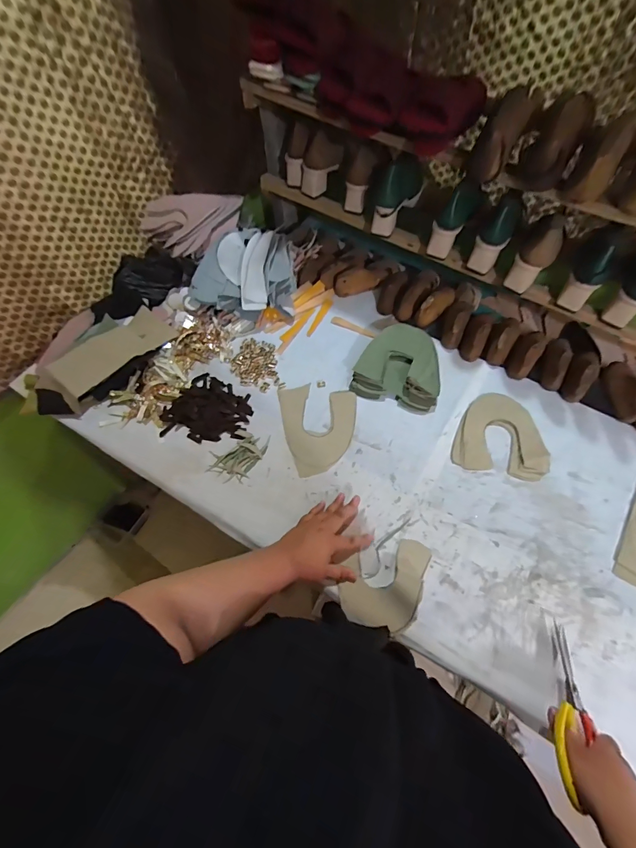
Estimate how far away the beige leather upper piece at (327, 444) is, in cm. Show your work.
Opposite edges: (308, 385), (308, 477)
True size: about 18.3 cm
Apparent size = 477 - 385 = 92 px
Focal length: about 390 px
Distance = focal length * true size / apparent size = 390 * 18.3 / 92 = 77.6 cm
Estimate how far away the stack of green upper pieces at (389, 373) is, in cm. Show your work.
Opposite edges: (352, 369), (439, 370)
True size: about 18.1 cm
Apparent size = sqrt((439 - 352)^2 + (370 - 369)^2) = 87 px
Distance = focal length * true size / apparent size = 390 * 18.1 / 87 = 81.1 cm
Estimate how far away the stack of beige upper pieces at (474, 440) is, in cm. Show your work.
Opposite edges: (450, 454), (550, 455)
True size: about 19.1 cm
Apparent size = sqrt((550 - 450)^2 + (455 - 454)^2) = 100 px
Distance = focal length * true size / apparent size = 390 * 19.1 / 100 = 74.5 cm
